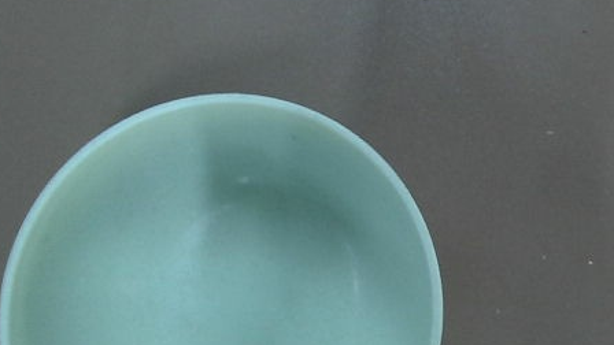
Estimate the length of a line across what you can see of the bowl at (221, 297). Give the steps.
True size ≈ 13.3 cm
Edge pixels: (3, 288), (440, 288)
Size in pixels = 440 - 3 = 437 px
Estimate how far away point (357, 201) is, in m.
0.23
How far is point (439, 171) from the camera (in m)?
0.26
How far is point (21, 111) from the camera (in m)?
0.25
